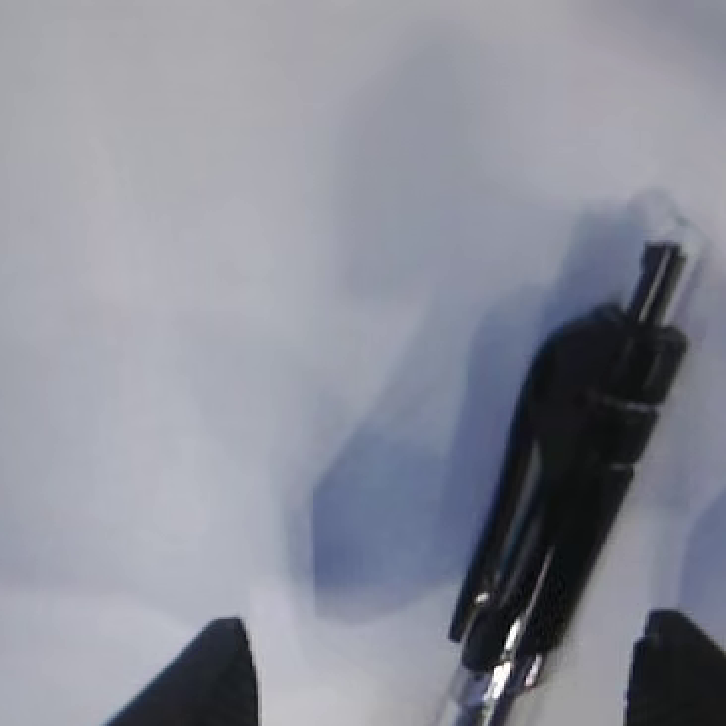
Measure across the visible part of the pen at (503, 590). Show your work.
Real span ≈ 1.4 cm
Edge pixels: (466, 575), (569, 618)
Span in the image = √((569 - 466)² + (618 - 575)²) = 112 px
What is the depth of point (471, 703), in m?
0.128
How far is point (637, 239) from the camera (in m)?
0.111
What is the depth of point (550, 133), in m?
0.108
